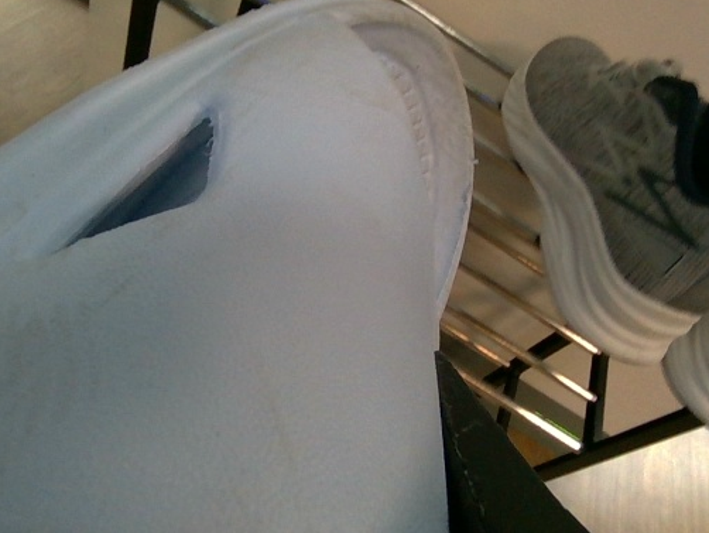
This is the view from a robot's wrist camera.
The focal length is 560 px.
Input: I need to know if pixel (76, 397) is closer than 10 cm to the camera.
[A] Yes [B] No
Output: [A]
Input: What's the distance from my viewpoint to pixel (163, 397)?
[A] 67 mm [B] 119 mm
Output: [A]
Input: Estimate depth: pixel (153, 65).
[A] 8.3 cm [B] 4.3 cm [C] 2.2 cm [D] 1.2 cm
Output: [A]
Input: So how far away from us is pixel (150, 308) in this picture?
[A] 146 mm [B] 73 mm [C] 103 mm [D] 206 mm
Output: [B]
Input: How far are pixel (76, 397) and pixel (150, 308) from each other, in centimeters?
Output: 1.3 cm
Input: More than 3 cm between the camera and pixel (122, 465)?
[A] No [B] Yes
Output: [B]
